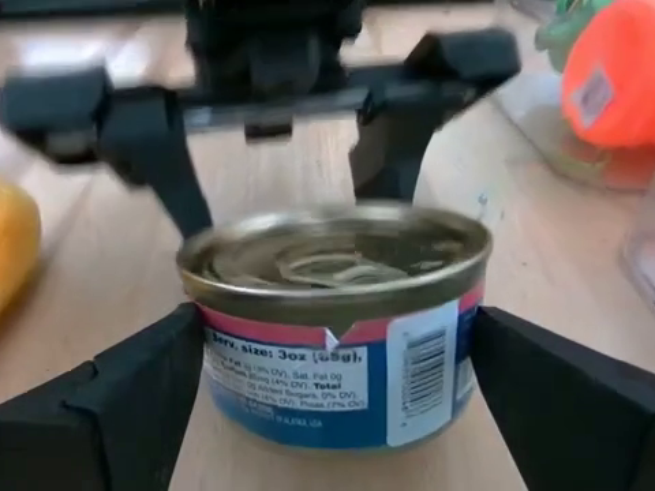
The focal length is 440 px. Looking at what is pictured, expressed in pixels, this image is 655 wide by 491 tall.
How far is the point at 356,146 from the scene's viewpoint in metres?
0.190

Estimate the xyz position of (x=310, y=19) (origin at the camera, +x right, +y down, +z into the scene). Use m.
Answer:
(-0.006, -0.074, 0.145)

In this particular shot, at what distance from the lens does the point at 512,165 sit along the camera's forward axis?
241mm

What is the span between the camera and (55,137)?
0.408 feet

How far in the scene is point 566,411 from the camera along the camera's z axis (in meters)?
0.076

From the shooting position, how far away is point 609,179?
9.12 inches

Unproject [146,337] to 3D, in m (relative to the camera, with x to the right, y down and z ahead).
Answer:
(-0.035, 0.018, 0.083)

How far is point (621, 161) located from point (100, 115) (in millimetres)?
248

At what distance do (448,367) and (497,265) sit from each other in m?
0.100

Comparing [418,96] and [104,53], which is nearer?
[418,96]

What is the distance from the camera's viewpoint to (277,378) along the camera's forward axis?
3.73 inches

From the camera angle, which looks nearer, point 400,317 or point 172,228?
point 400,317

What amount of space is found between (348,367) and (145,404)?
0.040m

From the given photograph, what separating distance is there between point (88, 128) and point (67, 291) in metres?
0.085

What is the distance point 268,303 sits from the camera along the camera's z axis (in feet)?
0.295

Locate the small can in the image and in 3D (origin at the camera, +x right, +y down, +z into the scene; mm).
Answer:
[337, 323], at (2, 16, 89)

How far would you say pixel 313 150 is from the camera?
0.829 feet

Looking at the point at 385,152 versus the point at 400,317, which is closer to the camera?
the point at 400,317
